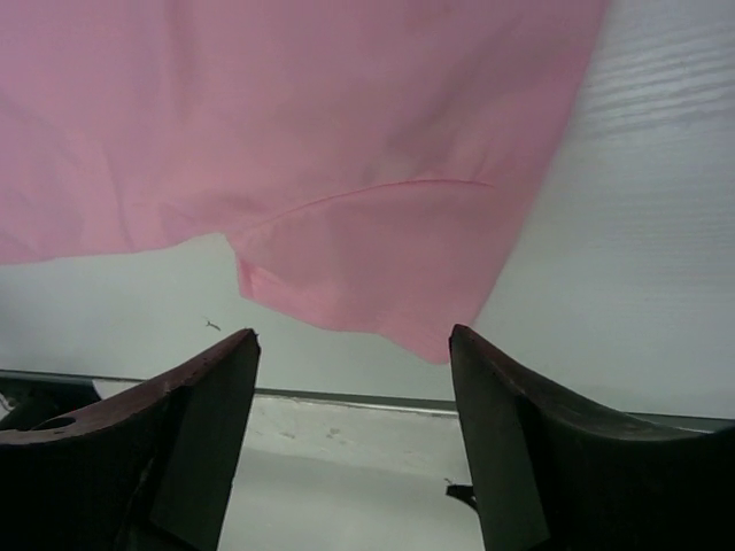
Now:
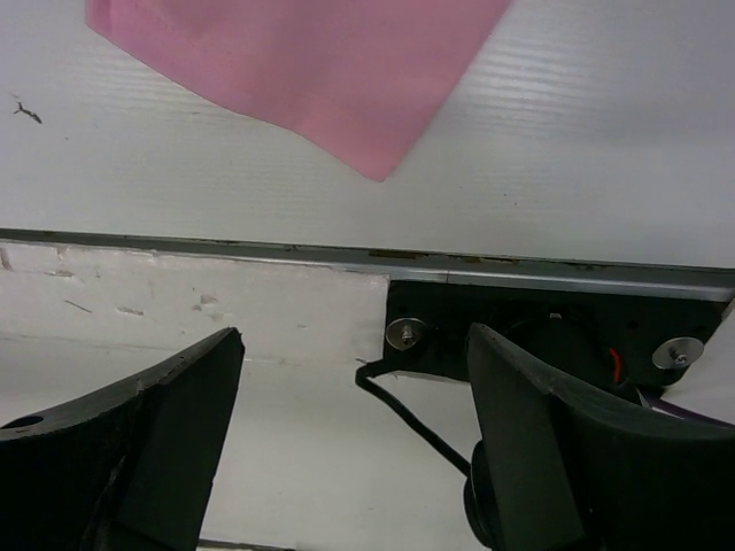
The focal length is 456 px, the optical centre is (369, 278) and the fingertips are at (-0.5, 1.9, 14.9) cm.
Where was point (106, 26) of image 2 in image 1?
[250, 293]
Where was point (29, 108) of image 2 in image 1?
[213, 323]
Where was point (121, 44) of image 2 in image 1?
[259, 301]
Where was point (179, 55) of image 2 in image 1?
[291, 302]
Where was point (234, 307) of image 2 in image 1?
[354, 437]
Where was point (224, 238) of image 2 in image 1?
[346, 392]
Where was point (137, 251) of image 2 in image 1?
[284, 399]
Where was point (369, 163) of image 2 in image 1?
[430, 351]
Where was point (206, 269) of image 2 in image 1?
[330, 411]
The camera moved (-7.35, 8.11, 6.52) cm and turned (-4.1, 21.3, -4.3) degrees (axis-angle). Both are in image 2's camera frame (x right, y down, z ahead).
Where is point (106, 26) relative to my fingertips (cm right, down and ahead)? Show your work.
Match in image 1: (250, 293)
Lens distortion: small
Without the rotation = (250, 293) rotated by (4.1, -21.3, 4.3) degrees = (39, 242)
Parallax in y = 242 - 26 = 216 px
Pixels from centre = 242 - 278 = -36 px
Depth = (focal length * move down - pixels from centre * move ahead) / parallax = (456 * 8.11 - (-36) * 6.52) / 216 = (3698.16 - (-234.72)) / 216 = 3932.88 / 216 = 18.2 cm
Right of the camera ≈ -10.7 cm
Down from the camera ≈ -10.2 cm
Offset = (right, down, depth) - fingertips = (-10.7, -10.2, 18.2) - (-0.5, 1.9, 14.9) = (-10.2, -12.1, 3.3) cm
Would the fingertips close on that exact spot? no
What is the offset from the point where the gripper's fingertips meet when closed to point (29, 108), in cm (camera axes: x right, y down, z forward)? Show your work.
Match in image 1: (213, 323)
Lens distortion: small
Without the rotation = (213, 323) rotated by (4.1, -21.3, 4.3) degrees = (-17, 275)
Parallax in y = 275 - 108 = 167 px
Pixels from centre = 275 - 278 = -3 px
Depth = (focal length * move down - pixels from centre * move ahead) / parallax = (456 * 8.11 - (-3) * 6.52) / 167 = (3698.16 - (-19.56)) / 167 = 3717.72 / 167 = 22.3 cm
Right of the camera ≈ -16.9 cm
Down from the camera ≈ -8.5 cm
Offset = (right, down, depth) - fingertips = (-16.9, -8.5, 22.3) - (-0.5, 1.9, 14.9) = (-16.4, -10.4, 7.4) cm
Would the fingertips close on that exact spot? no
